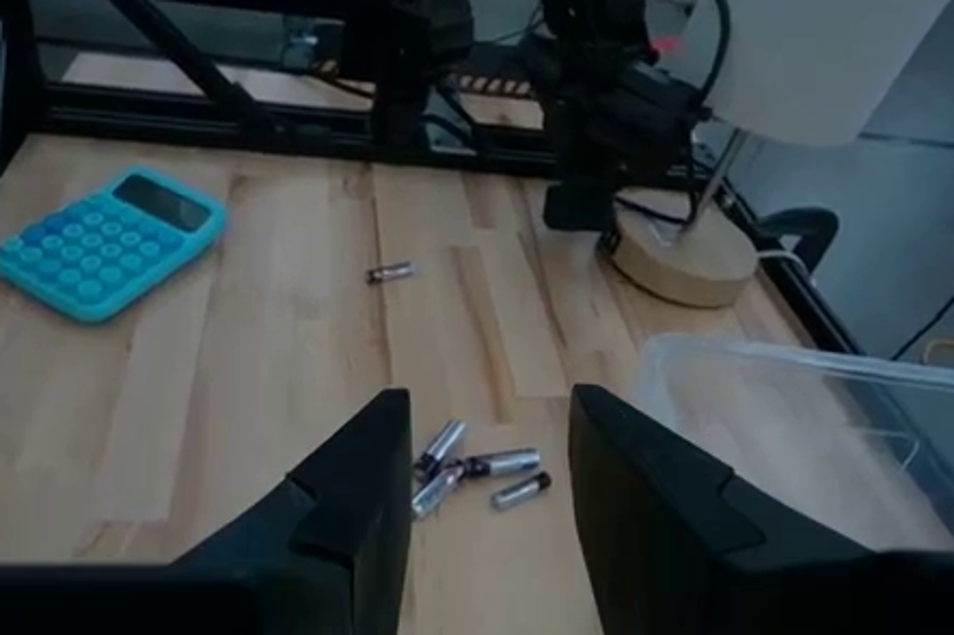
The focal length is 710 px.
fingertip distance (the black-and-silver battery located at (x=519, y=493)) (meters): 0.360
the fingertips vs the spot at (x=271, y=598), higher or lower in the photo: higher
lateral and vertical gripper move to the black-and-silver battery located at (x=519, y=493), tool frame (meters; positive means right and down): [+0.058, +0.221]
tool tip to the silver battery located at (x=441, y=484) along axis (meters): 0.273
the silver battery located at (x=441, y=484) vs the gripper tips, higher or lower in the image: lower
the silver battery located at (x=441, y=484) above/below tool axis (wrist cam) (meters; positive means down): +0.210
